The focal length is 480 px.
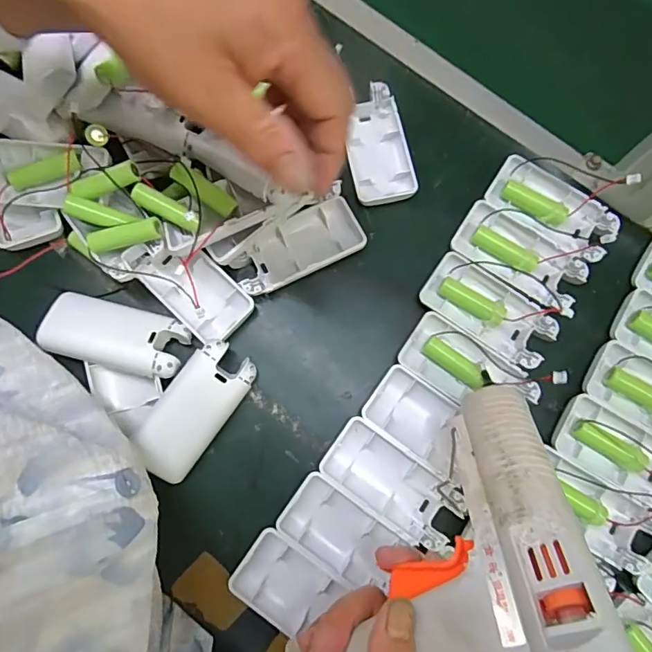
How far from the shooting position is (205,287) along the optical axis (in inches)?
13.71

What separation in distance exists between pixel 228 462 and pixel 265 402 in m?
0.048

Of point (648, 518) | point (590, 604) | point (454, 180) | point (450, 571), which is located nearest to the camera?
point (590, 604)

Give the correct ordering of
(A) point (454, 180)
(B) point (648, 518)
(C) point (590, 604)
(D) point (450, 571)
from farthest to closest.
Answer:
1. (A) point (454, 180)
2. (B) point (648, 518)
3. (D) point (450, 571)
4. (C) point (590, 604)

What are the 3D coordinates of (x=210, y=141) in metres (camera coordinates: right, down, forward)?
(-0.081, -0.129, 0.337)

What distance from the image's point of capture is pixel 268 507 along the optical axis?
0.329m

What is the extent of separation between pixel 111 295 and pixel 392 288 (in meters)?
0.204

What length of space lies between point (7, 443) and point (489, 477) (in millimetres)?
229

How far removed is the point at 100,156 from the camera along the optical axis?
0.339 metres

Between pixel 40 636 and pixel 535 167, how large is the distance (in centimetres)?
40.0

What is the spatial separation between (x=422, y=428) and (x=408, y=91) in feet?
0.876

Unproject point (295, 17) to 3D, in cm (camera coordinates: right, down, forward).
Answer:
(-1.2, -12.2, 19.1)

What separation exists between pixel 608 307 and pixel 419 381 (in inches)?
6.07

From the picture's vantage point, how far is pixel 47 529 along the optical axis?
0.684 feet

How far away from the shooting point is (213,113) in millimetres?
201

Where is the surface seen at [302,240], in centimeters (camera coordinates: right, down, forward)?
(-1.8, -6.4, 35.9)

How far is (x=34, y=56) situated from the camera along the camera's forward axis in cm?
35.2

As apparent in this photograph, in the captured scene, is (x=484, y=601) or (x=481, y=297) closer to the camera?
(x=484, y=601)

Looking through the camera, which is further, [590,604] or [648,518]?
[648,518]

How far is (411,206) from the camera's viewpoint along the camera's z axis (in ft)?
1.213

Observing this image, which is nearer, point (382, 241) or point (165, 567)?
point (165, 567)

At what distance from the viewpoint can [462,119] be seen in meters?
0.384

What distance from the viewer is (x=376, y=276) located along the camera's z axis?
35.5 cm
